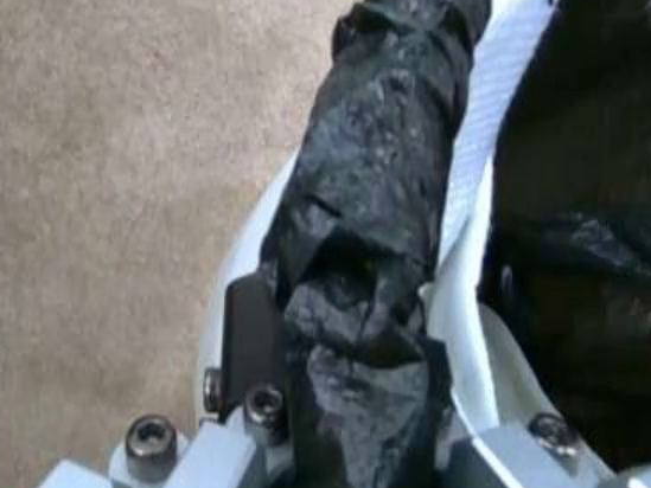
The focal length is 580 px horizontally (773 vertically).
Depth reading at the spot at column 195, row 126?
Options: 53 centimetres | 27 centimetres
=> 53 centimetres
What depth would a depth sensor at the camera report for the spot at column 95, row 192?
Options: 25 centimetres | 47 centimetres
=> 47 centimetres
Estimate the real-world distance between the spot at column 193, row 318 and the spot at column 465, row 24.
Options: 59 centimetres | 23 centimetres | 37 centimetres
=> 37 centimetres
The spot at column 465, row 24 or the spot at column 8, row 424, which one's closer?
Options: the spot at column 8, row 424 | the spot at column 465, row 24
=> the spot at column 465, row 24
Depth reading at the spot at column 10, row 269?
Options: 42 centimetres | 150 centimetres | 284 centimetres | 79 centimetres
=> 42 centimetres
